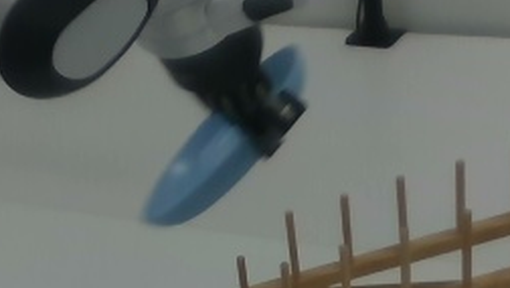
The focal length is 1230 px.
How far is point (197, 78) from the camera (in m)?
0.852
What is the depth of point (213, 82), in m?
0.856
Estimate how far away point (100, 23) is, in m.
0.715
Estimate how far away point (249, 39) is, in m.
0.848
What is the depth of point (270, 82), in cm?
88.1
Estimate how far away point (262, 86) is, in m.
0.883
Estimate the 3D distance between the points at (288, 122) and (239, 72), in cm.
5.5
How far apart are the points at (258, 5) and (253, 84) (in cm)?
8.8
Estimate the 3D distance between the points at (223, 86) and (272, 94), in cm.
4.3
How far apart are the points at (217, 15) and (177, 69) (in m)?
0.071
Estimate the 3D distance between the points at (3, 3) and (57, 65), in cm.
4.7
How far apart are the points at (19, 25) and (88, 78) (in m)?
0.058
